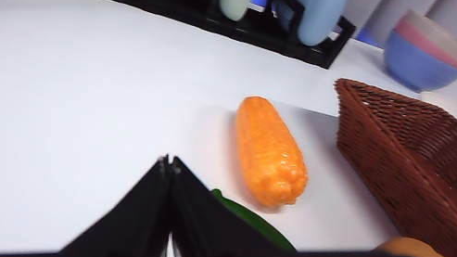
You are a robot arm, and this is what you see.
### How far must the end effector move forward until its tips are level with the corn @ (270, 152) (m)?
0.167 metres.

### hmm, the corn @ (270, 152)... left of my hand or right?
It's right for the corn @ (270, 152).

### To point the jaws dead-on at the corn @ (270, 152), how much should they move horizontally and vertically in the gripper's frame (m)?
Move the gripper 0.077 metres right and 0.088 metres down.

